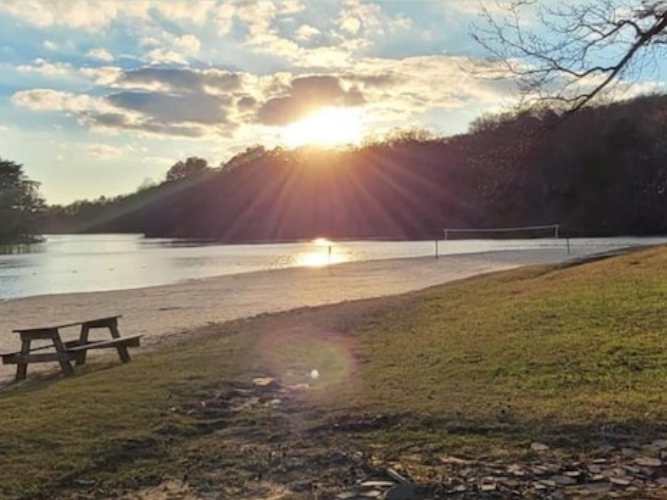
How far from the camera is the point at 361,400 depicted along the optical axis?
22.4ft

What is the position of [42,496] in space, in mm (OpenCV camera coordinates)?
(-1804, 1528, 4571)

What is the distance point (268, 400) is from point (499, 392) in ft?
7.19

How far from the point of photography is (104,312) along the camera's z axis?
2155 centimetres

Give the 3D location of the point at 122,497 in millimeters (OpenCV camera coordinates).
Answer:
(-1301, 1532, 4579)

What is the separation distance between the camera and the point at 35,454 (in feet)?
17.5

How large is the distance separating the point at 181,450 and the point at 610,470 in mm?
2939

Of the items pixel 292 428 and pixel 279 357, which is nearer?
pixel 292 428

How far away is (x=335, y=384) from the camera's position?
7.86 m

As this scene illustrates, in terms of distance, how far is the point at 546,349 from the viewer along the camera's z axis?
27.7 feet

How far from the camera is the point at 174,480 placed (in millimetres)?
4870

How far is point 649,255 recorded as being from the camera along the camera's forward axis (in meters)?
21.1

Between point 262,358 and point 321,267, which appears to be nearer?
point 262,358

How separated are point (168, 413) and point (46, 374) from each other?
5.14 meters

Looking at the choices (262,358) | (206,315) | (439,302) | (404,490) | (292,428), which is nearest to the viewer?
(404,490)

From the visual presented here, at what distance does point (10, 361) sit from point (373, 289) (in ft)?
51.3

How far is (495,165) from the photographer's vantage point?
31.2ft

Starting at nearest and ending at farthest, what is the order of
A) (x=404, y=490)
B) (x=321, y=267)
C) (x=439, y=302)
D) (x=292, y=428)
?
(x=404, y=490)
(x=292, y=428)
(x=439, y=302)
(x=321, y=267)

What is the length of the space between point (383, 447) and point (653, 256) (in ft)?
55.0

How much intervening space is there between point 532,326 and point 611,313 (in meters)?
1.24

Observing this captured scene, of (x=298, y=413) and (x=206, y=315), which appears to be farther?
(x=206, y=315)

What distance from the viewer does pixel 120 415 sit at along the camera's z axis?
21.1ft

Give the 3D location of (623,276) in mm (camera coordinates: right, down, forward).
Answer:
(5939, 547, 15718)
